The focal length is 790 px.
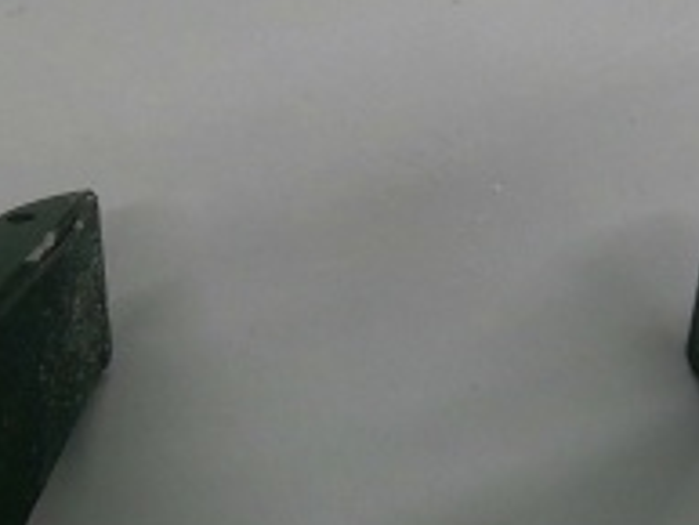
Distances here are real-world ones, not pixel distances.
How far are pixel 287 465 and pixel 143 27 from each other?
76 millimetres

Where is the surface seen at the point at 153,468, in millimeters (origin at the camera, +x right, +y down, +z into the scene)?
(-25, 27, 103)

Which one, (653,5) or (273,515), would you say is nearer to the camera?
(273,515)

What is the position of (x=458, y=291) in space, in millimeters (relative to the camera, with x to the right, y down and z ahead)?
(15, 4, 113)

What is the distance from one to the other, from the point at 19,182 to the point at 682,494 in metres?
0.10

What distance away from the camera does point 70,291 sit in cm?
8.3

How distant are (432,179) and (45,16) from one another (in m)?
0.07

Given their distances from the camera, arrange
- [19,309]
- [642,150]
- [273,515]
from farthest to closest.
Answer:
1. [642,150]
2. [273,515]
3. [19,309]

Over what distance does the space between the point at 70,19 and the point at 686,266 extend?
106 mm

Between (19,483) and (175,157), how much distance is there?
0.197 feet

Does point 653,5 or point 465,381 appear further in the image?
point 653,5

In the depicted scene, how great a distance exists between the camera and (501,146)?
122 mm

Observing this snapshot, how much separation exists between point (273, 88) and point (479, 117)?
3.3 cm

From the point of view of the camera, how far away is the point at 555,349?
11.1cm

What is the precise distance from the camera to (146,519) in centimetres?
10.1

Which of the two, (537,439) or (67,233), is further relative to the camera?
(537,439)

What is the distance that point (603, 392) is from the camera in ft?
0.36

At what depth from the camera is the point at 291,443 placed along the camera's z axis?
0.10 metres

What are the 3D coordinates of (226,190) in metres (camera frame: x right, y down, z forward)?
(-0.019, -0.011, 0.118)

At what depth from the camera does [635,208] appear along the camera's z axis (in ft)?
0.39

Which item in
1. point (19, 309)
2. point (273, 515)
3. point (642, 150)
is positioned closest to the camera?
point (19, 309)

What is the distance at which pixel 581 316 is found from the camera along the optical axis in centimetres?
11.3

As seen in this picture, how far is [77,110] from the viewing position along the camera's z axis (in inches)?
4.85
